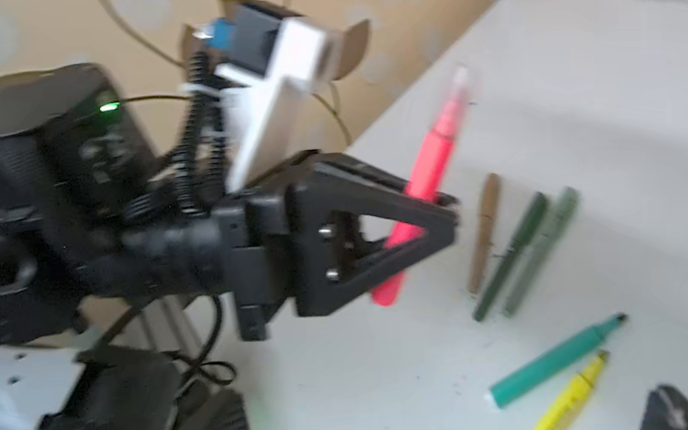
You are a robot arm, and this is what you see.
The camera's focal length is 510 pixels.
How much distance separates the camera from pixel (x=496, y=409)? Report lengths in centimeters. Roughly is fine. Answer in a sentence.
The camera is separated from pixel (x=496, y=409) by 40 cm.
At which pixel can you see the tan pen, and how far away, in centimeters?
(x=487, y=231), 50 cm
Camera-to-pixel (x=247, y=196) range? Report lengths in centimeters. Roughly is fine. Answer in a sentence.
The range from the camera to pixel (x=247, y=196) is 25 cm.
